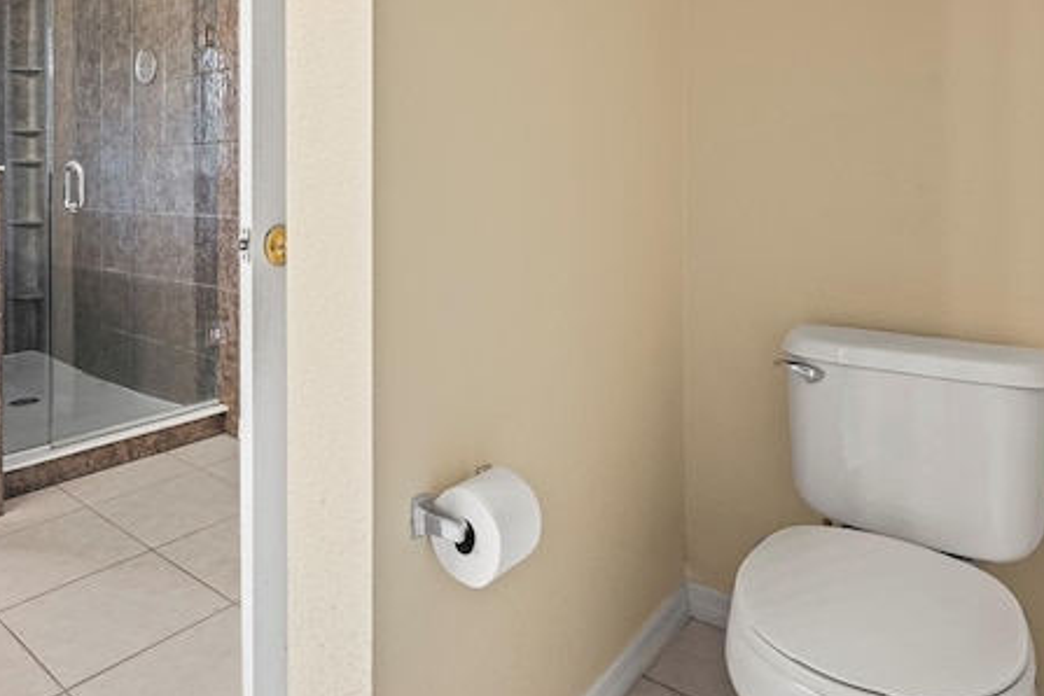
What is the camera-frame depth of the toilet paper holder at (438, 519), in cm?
98.5
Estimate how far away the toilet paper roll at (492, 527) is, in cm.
98.6
